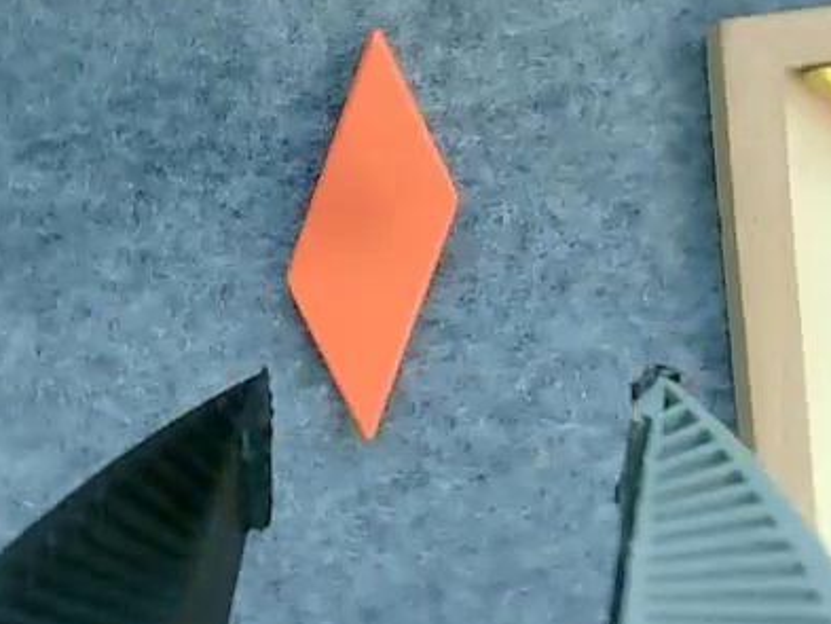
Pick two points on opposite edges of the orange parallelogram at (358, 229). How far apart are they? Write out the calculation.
Real span ≈ 2.5 cm
Opposite edges: (308, 211), (439, 258)
Span in the image = √((439 - 308)² + (258 - 211)²) = 139 px
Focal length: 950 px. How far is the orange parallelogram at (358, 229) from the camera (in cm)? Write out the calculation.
Distance from the camera = focal length · real span / span in the image = 950 · 2.5 / 139 = 17.1 cm
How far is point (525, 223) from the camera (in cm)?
17.7
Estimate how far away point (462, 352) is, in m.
0.180
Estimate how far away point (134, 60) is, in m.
0.180
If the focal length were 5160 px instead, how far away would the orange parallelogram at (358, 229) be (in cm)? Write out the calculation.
Distance from the camera = focal length · real span / span in the image = 5160 · 2.5 / 139 = 92.8 cm
